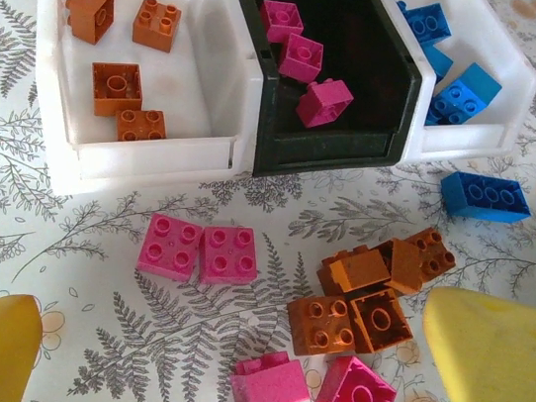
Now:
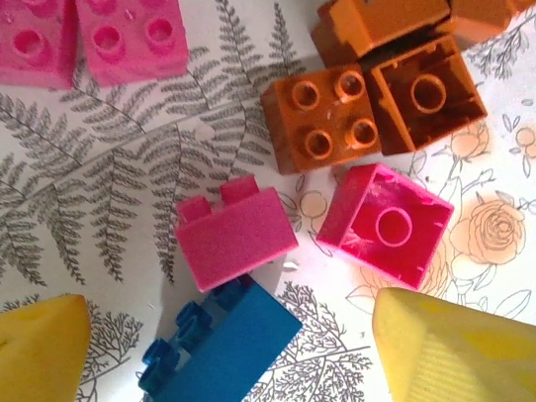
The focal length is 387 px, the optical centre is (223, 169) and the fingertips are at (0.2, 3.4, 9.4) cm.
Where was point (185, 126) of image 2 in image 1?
[243, 315]
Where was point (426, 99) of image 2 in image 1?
[379, 322]
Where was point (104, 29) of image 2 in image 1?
[219, 257]
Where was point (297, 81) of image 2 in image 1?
[312, 301]
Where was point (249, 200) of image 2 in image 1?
[285, 365]
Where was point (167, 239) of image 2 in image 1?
[224, 386]
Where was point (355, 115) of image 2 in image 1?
[341, 325]
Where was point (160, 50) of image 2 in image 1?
[244, 273]
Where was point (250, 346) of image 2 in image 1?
out of view
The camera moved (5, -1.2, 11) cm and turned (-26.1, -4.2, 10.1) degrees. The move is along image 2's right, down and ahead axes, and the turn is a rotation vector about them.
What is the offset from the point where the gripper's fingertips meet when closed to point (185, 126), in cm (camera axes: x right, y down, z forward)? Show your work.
Match in image 1: (243, 315)
Lens distortion: small
With the camera's turn undone = (243, 315) rotated by (26.1, 4.2, -10.1) degrees = (279, 126)
Shift in x = 279 − 185 = 94 px
Pixels from centre = 279 − 223 = 56 px
Depth = (focal length × move right − pixels from centre × move ahead) ÷ shift = (387 × 5 − 56 × 11) ÷ 94 = (1935 − 616) ÷ 94 = 1319 ÷ 94 = 14.0 cm
Right of the camera = (x − centre x) × depth ÷ focal length = (185 − 223) × 14.0 ÷ 387 = -1.4 cm
Down from the camera = (y − centre y) × depth ÷ focal length = (126 − 169) × 14.0 ÷ 387 = -1.6 cm
From the fingertips = (right, down, depth) − fingertips = (-1.4, -1.6, 14.0) − (0.2, 3.4, 9.4) = (-1.6, -5.0, 4.6) cm
If I closed now, would that point be between the fingertips? no
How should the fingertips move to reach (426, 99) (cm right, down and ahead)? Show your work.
Match in image 1: (379, 322)
Lens distortion: small, but the point shifts too little to triangulate reliably
Depth by eye ≈ 13.5 cm
Right of the camera = (x − centre x) × depth ÷ focal length = (426 − 223) × 13.5 ÷ 387 = 7.1 cm
Down from the camera = (y − centre y) × depth ÷ focal length = (99 − 169) × 13.5 ÷ 387 = -2.4 cm
From the fingertips = (right, down, depth) − fingertips = (7.1, -2.4, 13.5) − (0.2, 3.4, 9.4) = (6.9, -5.8, 4.1) cm
If I closed now, would that point be between the fingertips? no
